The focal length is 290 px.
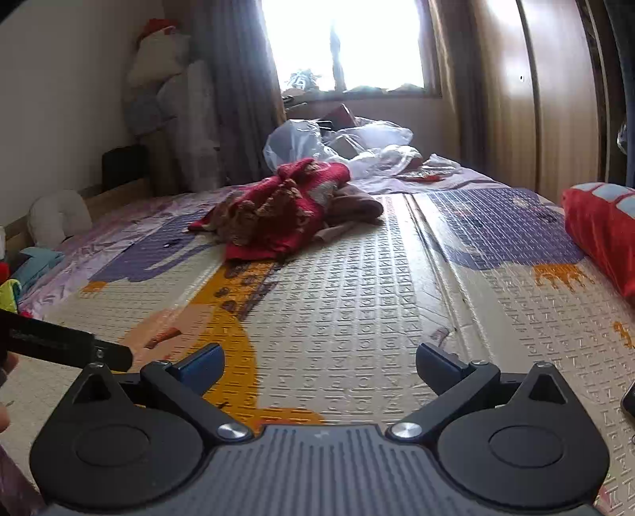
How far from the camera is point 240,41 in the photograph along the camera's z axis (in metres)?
1.61

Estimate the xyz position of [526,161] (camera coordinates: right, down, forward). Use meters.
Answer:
(1.105, -0.593, 1.216)

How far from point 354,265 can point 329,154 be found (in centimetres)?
95.7

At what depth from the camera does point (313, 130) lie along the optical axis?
50.46 inches

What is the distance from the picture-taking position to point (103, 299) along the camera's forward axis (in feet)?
1.58

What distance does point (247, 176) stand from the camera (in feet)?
5.99

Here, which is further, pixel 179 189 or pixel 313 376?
pixel 179 189

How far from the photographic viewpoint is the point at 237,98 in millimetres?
1670

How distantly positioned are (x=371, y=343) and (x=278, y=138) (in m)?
1.25

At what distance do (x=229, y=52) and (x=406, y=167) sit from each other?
1588 millimetres

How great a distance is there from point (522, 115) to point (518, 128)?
9.7cm

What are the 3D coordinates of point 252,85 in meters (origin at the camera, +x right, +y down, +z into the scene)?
(-0.466, -1.270, 1.670)

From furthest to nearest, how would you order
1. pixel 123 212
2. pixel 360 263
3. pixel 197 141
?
pixel 197 141
pixel 123 212
pixel 360 263

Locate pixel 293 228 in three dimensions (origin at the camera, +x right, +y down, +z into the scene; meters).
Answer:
(-0.053, -0.085, 0.569)

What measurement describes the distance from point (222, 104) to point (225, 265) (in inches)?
66.30

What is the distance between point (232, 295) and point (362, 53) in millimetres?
2474

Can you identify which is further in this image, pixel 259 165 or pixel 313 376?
pixel 259 165

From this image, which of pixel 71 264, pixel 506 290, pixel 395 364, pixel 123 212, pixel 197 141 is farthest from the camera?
pixel 197 141

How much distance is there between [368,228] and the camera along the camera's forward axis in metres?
0.60

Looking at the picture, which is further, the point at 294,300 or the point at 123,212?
the point at 123,212

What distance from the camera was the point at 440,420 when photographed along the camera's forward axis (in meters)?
0.06

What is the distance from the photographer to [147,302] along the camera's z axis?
0.45 metres

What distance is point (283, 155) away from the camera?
1.31 metres
